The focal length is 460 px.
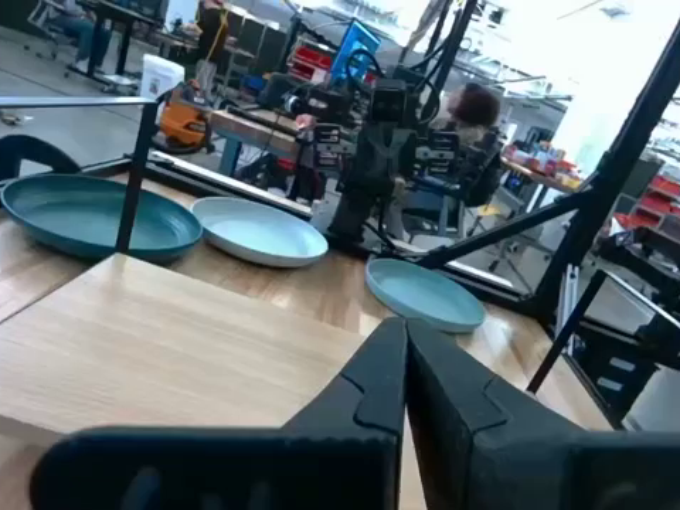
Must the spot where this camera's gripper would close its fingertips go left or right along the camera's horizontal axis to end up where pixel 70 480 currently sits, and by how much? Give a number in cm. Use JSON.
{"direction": "left", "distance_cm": 3.7}

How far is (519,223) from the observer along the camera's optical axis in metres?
0.747

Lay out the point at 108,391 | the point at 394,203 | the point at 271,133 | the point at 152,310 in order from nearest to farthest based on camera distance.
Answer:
the point at 108,391 < the point at 152,310 < the point at 394,203 < the point at 271,133

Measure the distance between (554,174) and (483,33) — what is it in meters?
1.533

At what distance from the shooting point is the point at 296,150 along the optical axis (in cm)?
176.5

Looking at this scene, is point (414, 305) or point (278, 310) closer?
point (278, 310)

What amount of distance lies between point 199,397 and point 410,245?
596 millimetres

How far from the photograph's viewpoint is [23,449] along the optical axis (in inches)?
10.70

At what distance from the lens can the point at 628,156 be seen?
27.72 inches

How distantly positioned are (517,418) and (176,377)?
0.284 meters

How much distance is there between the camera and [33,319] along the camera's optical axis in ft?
0.997

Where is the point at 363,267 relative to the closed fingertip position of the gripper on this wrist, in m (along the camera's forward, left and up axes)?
(0.621, -0.022, 0.001)

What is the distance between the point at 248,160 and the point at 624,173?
1.700 m

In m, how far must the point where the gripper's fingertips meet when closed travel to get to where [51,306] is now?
0.302

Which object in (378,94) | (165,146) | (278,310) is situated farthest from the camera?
(165,146)

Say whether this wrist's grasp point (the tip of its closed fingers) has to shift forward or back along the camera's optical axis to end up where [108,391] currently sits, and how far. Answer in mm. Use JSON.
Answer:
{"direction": "forward", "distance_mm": 166}

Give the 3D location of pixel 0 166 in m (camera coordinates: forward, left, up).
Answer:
(0.610, 0.434, 0.114)

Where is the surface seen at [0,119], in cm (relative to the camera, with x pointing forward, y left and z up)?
(361.2, 256.5, 102.6)

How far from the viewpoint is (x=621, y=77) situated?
4.074 meters

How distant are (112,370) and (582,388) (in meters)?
0.553

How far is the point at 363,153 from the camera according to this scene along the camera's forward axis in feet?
2.044

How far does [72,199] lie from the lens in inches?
22.22

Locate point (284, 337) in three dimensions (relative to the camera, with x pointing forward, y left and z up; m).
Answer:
(0.382, 0.045, -0.068)

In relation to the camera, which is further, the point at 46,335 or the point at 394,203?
the point at 394,203

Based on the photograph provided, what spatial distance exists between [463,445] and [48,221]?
0.562 meters

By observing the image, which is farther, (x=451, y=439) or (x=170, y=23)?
(x=170, y=23)

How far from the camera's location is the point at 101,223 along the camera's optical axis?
0.555 metres
